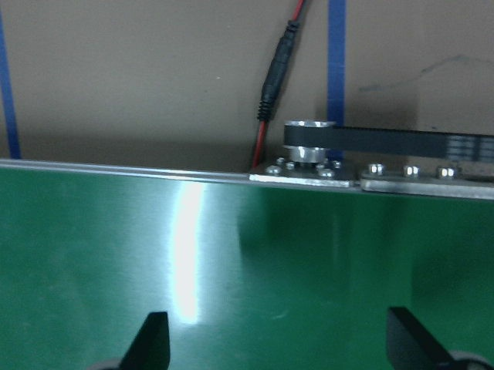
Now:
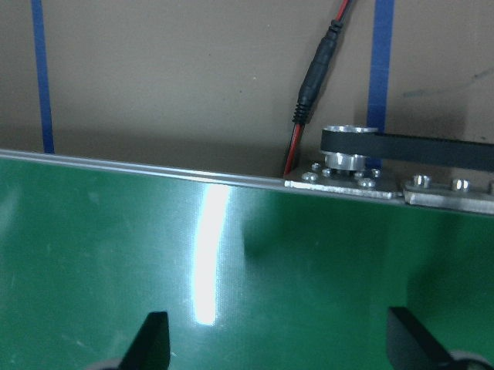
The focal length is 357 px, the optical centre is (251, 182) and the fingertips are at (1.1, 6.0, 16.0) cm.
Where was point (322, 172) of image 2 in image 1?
[286, 165]
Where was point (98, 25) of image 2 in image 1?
[61, 30]
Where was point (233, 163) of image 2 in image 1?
[201, 161]
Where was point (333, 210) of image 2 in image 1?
[296, 200]
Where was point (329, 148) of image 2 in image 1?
[291, 142]
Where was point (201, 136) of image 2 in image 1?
[170, 136]
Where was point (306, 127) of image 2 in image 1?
[270, 123]
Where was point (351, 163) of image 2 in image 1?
[313, 156]
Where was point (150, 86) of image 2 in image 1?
[115, 89]
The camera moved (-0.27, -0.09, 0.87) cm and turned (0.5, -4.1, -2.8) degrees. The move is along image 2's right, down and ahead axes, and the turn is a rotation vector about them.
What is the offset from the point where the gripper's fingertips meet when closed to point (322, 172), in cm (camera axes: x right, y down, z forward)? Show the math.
Match in image 1: (286, 165)
Lens distortion: small
Corrected for the turn = (286, 165) rotated by (-0.5, 4.1, 2.8) degrees = (313, 170)
Parallax in x = 313 - 322 = -9 px, too small to triangulate
Depth by eye ≈ 18.0 cm
Right of the camera = (x - centre x) * depth / focal length = (322 - 251) * 18.0 / 357 = 3.6 cm
Down from the camera = (y - centre y) * depth / focal length = (172 - 182) * 18.0 / 357 = -0.5 cm
From the fingertips = (right, down, depth) - fingertips = (3.6, -0.5, 18.0) - (1.1, 6.0, 16.0) = (2.5, -6.5, 2.0) cm
Between the fingers? no
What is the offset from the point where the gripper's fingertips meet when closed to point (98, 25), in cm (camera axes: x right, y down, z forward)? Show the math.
Match in image 1: (61, 30)
Lens distortion: small
Corrected for the turn = (61, 30) rotated by (-0.5, 4.1, 2.8) degrees = (100, 31)
Parallax in y = 31 - 25 = 6 px, too small to triangulate
Depth by eye ≈ 25.0 cm
Right of the camera = (x - centre x) * depth / focal length = (98 - 251) * 25.0 / 357 = -10.7 cm
Down from the camera = (y - centre y) * depth / focal length = (25 - 182) * 25.0 / 357 = -11.0 cm
From the fingertips = (right, down, depth) - fingertips = (-10.7, -11.0, 25.0) - (1.1, 6.0, 16.0) = (-11.8, -17.0, 9.0) cm
Between the fingers? no
